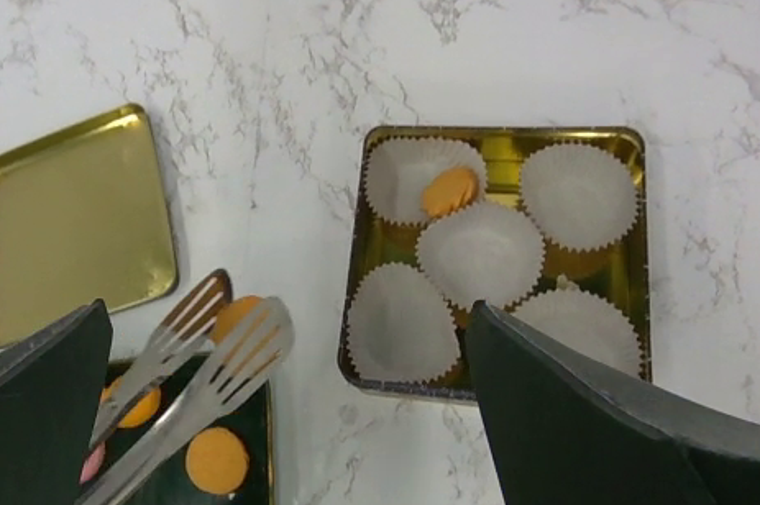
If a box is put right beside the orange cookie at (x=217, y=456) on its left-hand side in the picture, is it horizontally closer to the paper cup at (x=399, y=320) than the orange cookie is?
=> no
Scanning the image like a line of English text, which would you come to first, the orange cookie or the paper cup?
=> the orange cookie
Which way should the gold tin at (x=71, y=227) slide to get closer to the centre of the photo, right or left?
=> right
